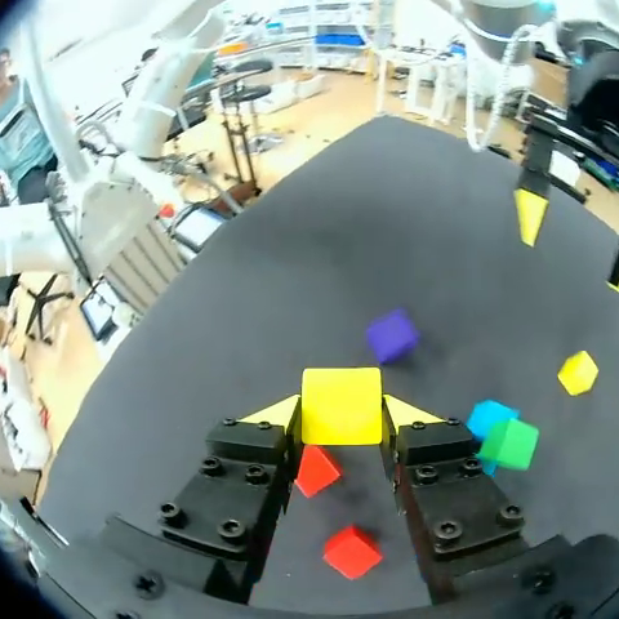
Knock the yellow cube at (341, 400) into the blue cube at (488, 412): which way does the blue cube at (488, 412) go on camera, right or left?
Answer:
right
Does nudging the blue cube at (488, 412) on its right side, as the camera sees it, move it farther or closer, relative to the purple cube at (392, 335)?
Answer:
closer
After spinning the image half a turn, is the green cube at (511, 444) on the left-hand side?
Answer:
yes
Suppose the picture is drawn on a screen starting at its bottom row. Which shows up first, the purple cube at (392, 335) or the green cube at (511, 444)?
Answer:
the green cube
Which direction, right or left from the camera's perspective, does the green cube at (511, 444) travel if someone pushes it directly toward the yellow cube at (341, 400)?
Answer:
left
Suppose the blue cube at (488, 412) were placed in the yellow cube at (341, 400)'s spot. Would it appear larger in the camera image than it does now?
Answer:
yes
